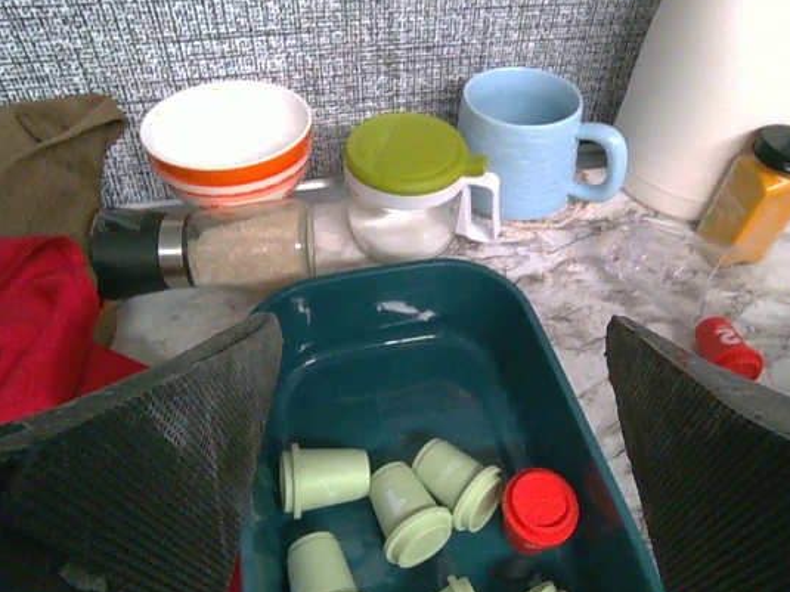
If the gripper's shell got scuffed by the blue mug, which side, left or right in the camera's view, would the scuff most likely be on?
Right
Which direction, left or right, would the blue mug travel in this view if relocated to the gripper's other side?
Left
